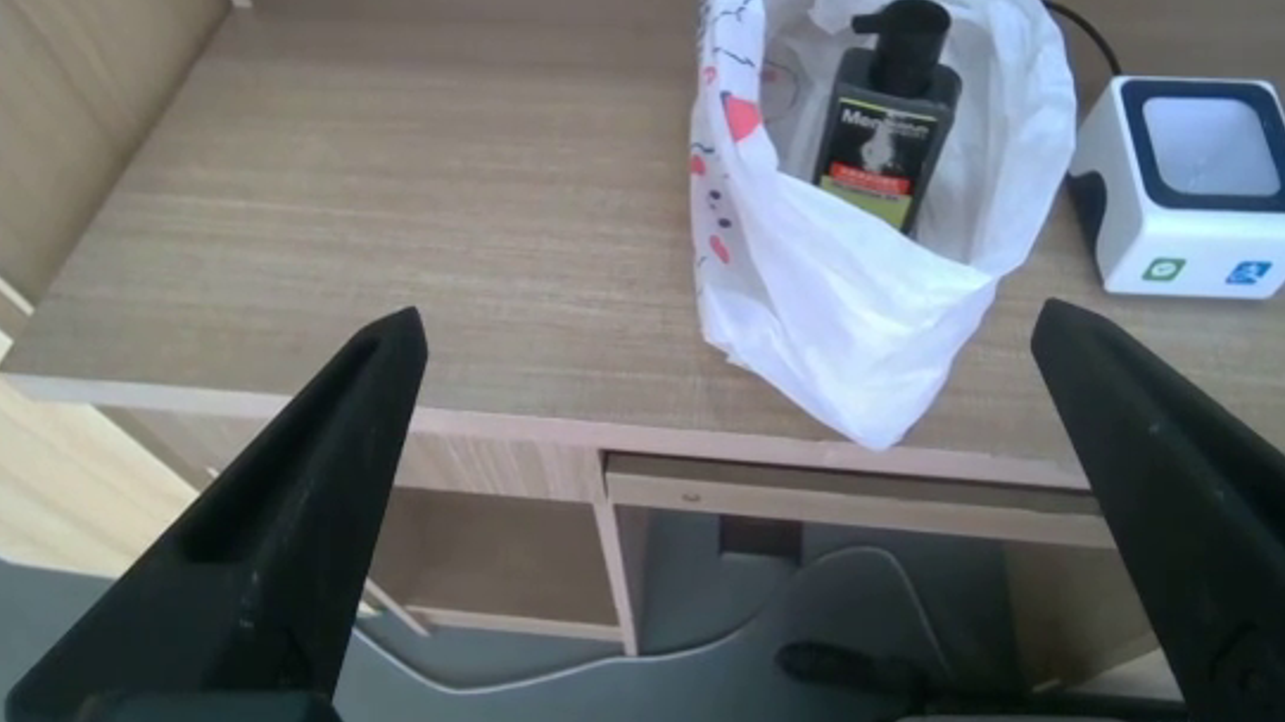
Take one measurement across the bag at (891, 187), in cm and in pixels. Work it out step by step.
Physical span: about 18.6 cm
Edge pixels: (692, 187), (1058, 187)
Apparent span = 1058 - 692 = 366 px
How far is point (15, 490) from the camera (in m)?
0.723
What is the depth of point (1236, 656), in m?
0.082
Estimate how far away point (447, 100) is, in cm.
52.4
